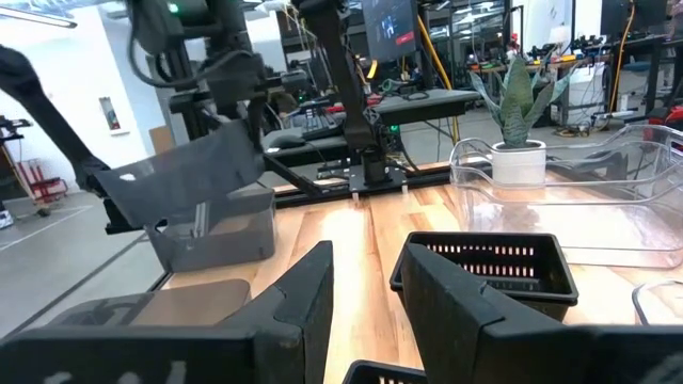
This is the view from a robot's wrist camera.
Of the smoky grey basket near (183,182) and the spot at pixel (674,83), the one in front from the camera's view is the smoky grey basket near (183,182).
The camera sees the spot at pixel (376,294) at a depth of 42.0 centimeters.
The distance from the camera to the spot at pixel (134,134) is 417.0 centimeters.
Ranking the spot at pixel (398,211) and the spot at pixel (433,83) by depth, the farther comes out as the spot at pixel (433,83).
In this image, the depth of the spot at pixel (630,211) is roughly 49.6 centimeters.
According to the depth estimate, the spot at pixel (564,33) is 387.3 centimeters from the camera.
